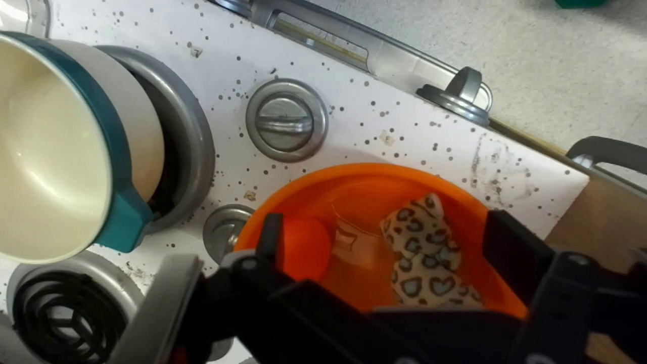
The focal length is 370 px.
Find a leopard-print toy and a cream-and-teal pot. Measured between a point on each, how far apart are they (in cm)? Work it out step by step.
Leopard-print toy: pixel (424, 253), depth ≈ 19.5 cm
Cream-and-teal pot: pixel (55, 142), depth ≈ 24.9 cm
Offset in the image plane ≈ 24.2 cm
Depth offset = 24.9 - 19.5 = 5.4 cm
Straight-line distance = √(offset in the image plane² + depth offset²) = √(24.2² + 5.4²) = 24.8 cm
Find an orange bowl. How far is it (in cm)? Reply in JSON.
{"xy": [354, 189], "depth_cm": 22.3}
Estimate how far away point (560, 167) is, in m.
0.22
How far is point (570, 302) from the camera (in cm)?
8.6
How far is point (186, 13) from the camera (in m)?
0.23
